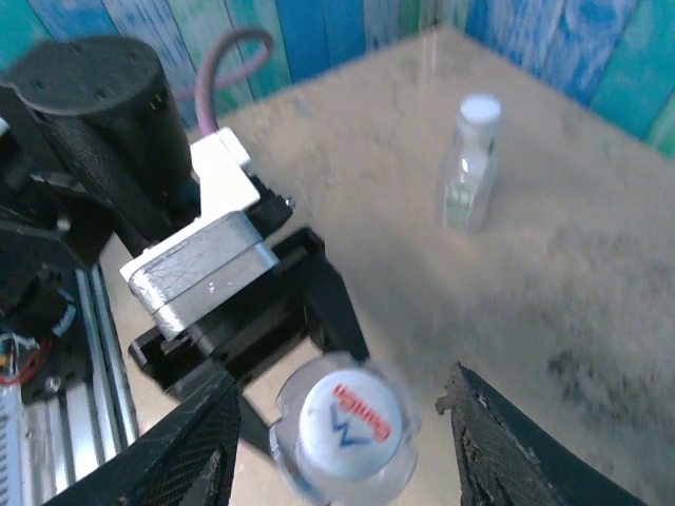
Prompt: From the viewpoint of someone looking back toward the camera, is the small bottle at (469,166) left of the white cap at (350,413)?
Response: yes

Prompt: Would pulling the white cap at (350,413) toward the small bottle at (469,166) mean dragging it to the left in the image?
Response: no

Prompt: If the photo were rotated 90 degrees clockwise, which would be further left: the small bottle at (469,166) or the white cap at (350,413)?
Response: the white cap

Prompt: Zoomed in at the top of this image and scrolling down, which of the white cap at (350,413) or the small bottle at (469,166) comes into view first?
Response: the small bottle

